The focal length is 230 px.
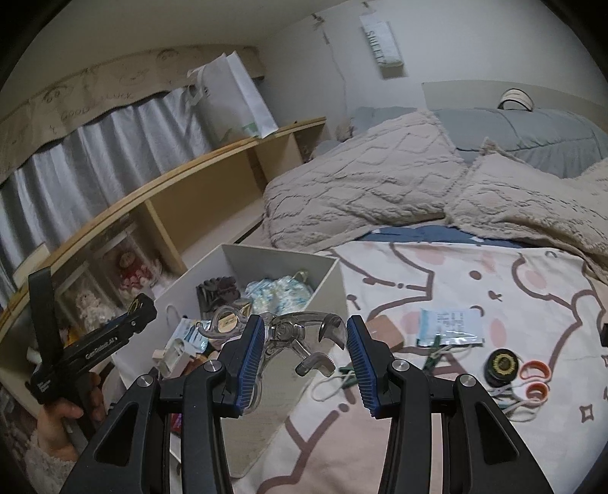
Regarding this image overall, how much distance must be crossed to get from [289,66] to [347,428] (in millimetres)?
1512

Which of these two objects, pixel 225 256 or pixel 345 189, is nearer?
pixel 225 256

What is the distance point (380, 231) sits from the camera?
1.801 feet

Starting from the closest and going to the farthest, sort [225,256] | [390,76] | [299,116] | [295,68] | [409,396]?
[409,396] → [225,256] → [390,76] → [295,68] → [299,116]

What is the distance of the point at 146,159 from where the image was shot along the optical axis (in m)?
0.700

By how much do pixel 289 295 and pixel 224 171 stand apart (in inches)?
32.95

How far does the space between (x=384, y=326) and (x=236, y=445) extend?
25.1 centimetres

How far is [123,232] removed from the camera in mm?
482

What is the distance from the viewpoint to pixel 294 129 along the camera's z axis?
3.011ft

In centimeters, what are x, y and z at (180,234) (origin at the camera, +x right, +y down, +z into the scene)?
(-47.8, -10.4, 80.0)

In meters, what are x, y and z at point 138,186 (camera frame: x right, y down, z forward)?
(-0.625, -0.280, 0.681)

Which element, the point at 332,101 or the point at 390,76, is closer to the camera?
the point at 390,76

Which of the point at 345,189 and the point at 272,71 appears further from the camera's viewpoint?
the point at 272,71

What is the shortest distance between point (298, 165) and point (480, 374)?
1.012 m

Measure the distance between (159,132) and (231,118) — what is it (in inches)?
12.64

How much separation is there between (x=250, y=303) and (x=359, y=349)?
0.264 m

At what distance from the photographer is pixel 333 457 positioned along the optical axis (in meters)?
0.190

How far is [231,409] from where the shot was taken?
0.061 metres

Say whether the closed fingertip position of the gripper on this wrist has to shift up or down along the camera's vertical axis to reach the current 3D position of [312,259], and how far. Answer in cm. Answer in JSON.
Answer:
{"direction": "up", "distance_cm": 4.0}

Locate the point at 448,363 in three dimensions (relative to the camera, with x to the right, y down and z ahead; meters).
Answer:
(0.182, 0.130, 0.240)

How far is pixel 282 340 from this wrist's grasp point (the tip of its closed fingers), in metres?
0.022

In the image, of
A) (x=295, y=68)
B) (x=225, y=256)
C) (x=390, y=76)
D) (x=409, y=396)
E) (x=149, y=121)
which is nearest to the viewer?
(x=409, y=396)

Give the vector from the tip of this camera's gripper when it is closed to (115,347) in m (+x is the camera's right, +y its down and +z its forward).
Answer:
(-0.170, 0.039, 0.017)

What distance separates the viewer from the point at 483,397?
5.1cm

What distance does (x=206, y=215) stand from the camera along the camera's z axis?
892 millimetres

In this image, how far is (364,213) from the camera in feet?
1.833

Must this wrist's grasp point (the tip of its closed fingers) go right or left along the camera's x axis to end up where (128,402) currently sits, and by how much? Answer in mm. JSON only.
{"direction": "left", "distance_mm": 57}
